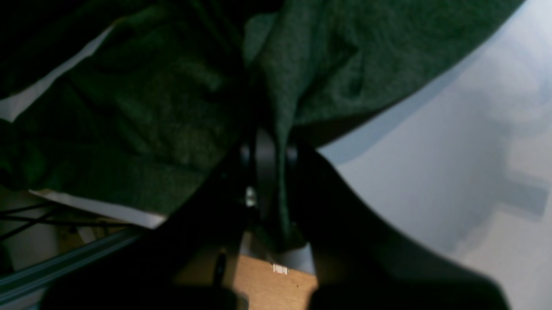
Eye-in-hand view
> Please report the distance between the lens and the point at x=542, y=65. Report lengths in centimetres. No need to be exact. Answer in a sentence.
I'd estimate 8 cm.
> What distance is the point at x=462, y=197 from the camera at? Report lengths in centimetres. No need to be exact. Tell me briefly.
About 10 cm from the camera.
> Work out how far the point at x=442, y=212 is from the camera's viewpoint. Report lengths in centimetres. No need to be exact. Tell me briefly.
10 cm, roughly.
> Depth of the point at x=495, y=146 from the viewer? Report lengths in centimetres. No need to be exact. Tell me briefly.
Approximately 9 cm.
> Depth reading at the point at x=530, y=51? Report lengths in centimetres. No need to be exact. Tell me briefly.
Approximately 8 cm.
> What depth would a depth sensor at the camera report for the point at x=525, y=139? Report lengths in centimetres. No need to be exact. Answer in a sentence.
I'd say 9 cm.
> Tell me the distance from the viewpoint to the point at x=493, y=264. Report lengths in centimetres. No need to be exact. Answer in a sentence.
It's about 9 cm away.
